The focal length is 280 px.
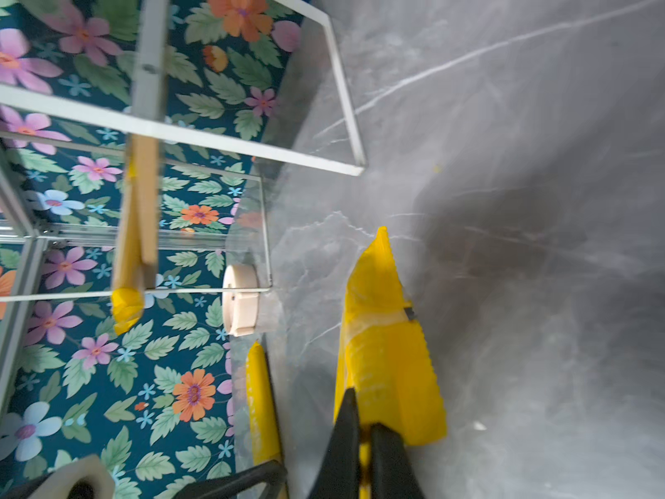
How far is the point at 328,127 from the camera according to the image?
0.31 m

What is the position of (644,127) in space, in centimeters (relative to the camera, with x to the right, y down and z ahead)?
(11.7, -4.3, 9.0)

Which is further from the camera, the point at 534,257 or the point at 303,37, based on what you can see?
the point at 303,37

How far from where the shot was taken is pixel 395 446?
6.9cm

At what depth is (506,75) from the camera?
0.14 meters

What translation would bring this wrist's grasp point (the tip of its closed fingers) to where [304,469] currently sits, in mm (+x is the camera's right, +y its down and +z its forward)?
(-39, 190, 239)

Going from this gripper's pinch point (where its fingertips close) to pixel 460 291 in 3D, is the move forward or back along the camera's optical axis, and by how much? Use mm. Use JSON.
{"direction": "forward", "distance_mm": 62}

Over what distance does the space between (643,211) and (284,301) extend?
374 mm

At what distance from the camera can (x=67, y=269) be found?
72.8 cm

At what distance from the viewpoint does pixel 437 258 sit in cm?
17.3

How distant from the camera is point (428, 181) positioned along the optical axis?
7.16 inches

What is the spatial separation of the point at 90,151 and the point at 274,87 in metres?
0.37

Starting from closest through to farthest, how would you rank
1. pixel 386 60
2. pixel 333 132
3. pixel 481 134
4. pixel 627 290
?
pixel 627 290 < pixel 481 134 < pixel 386 60 < pixel 333 132

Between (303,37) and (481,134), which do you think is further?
(303,37)

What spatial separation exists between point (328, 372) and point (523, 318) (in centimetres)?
20.8

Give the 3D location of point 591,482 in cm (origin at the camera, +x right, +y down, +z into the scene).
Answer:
(10.4, 8.8, 10.3)

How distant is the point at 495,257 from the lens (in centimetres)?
13.9

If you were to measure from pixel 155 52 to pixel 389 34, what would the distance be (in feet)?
0.56

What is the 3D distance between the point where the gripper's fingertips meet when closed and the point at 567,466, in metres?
0.10

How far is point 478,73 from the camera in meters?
0.15

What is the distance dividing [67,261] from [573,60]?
0.96 m

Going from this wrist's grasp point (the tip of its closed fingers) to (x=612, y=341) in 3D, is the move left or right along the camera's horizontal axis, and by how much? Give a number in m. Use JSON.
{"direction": "right", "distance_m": 0.099}

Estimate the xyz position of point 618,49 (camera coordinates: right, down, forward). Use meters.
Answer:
(0.114, -0.075, 0.096)

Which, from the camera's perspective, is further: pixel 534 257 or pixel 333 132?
pixel 333 132

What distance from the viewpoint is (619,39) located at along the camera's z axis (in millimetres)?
96

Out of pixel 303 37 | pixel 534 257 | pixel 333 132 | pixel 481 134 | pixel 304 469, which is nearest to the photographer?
pixel 534 257

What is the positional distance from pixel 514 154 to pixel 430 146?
5.9 centimetres
